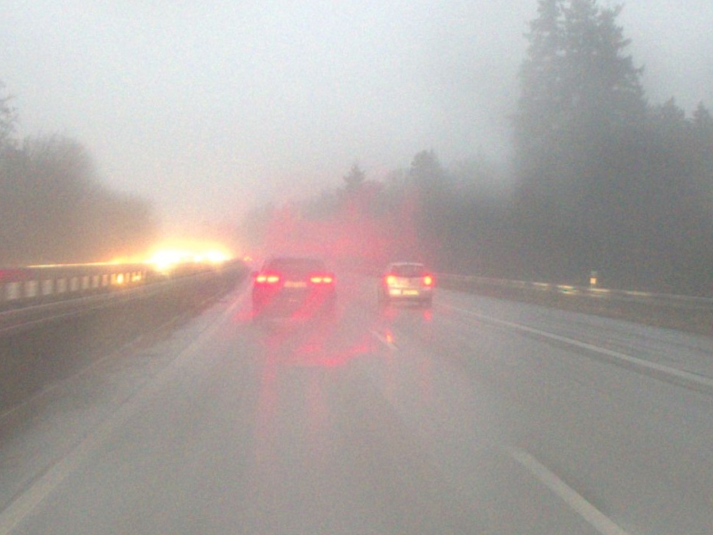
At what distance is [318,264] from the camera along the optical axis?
26897 millimetres

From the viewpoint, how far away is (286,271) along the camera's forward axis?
2694 cm

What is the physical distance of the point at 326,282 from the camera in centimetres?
2698

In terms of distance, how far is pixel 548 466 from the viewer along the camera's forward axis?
9769 mm

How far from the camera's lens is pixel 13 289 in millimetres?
17697

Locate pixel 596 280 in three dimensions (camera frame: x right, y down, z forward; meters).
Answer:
(7.91, 0.38, 42.26)

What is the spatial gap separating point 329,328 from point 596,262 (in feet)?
57.7

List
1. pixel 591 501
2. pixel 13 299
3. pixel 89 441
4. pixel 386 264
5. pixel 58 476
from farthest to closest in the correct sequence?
1. pixel 386 264
2. pixel 13 299
3. pixel 89 441
4. pixel 58 476
5. pixel 591 501

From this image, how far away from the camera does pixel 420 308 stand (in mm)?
41504

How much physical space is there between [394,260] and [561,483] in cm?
3273

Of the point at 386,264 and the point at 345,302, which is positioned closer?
the point at 345,302

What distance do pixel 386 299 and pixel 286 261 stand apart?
587 inches

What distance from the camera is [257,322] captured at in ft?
88.5

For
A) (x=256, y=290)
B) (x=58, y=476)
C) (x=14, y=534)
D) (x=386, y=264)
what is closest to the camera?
(x=14, y=534)

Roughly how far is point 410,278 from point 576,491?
32.8 metres

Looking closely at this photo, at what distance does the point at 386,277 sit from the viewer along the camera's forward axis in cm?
4159

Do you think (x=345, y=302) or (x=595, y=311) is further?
(x=595, y=311)

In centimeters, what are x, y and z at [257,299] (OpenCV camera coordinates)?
(-208, 65, 2684)

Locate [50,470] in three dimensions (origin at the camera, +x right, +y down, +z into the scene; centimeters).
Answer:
(-225, 142, 937)

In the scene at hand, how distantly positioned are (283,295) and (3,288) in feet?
32.3

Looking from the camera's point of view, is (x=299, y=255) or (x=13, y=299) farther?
(x=299, y=255)

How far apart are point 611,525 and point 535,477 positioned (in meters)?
1.49

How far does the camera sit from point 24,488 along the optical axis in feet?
26.8
